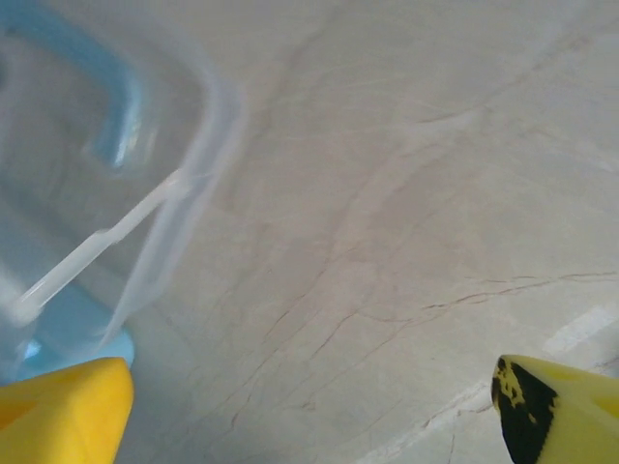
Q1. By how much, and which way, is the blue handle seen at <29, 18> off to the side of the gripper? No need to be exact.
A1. 17 cm to the left

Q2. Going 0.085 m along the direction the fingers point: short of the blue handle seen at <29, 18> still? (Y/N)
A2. Y

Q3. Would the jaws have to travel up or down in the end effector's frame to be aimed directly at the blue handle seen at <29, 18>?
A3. up

